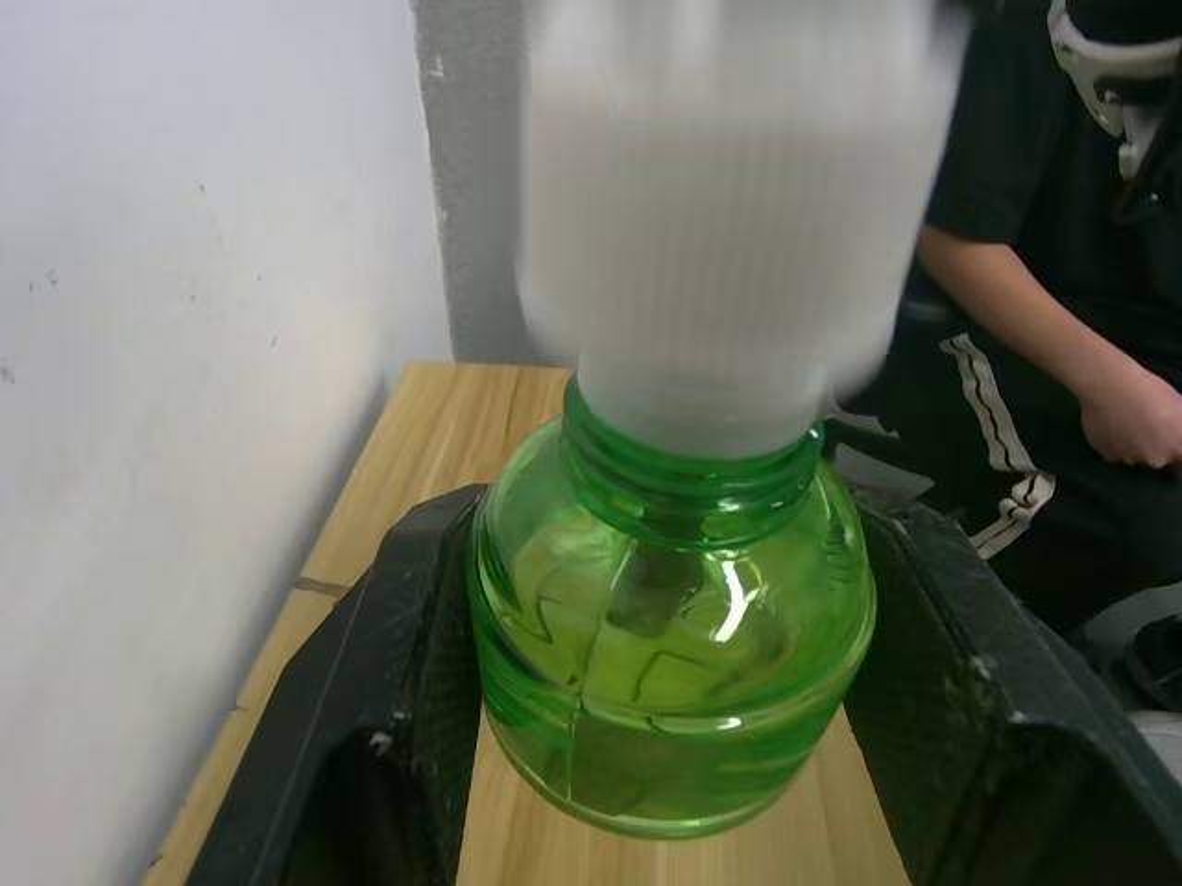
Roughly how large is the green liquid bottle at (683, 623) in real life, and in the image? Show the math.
True size ≈ 3.8 cm
Opposite edges: (469, 581), (860, 659)
Size in the image = √((860 − 469)² + (659 − 581)²) = 399 px
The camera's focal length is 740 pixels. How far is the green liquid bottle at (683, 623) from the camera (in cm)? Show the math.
Distance = focal length × true size ÷ size in the image = 740 × 3.8 ÷ 399 = 7.0 cm
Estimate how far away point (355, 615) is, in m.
0.065
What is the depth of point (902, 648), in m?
0.069
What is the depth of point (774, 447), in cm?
6.0
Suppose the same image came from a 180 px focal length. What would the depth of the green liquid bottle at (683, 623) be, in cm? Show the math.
Distance = focal length × true size ÷ size in the image = 180 × 3.8 ÷ 399 = 1.7 cm
